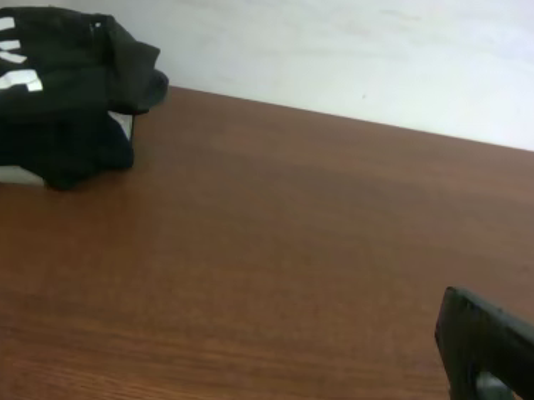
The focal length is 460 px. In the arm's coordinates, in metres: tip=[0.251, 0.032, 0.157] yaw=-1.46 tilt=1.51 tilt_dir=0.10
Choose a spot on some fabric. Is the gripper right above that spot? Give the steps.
Fabric: at (20, 64)
Spot straight below the gripper: below the picture
Offset right in the picture ~ -0.163 m
Offset up in the picture ~ 0.322 m
Picture right, in the arm's axes = (cos(yaw), sin(yaw)) = (cos(-1.46), sin(-1.46)) = (0.111, -0.994)
Picture up, in the arm's axes = (-sin(yaw), cos(yaw)) = (0.994, 0.111)
Move = offset right * picture right + offset up * picture up = -0.163 * (0.111, -0.994) + 0.322 * (0.994, 0.111) = (0.302, 0.198) m
Target = tip + move = (0.251, 0.032) + (0.302, 0.198) = (0.553, 0.230) m
Distance to move = sqrt(0.302**2 + 0.198**2) = 0.361 m
Lined up (within 0.02 m)? 0.361 >= 0.02, so no
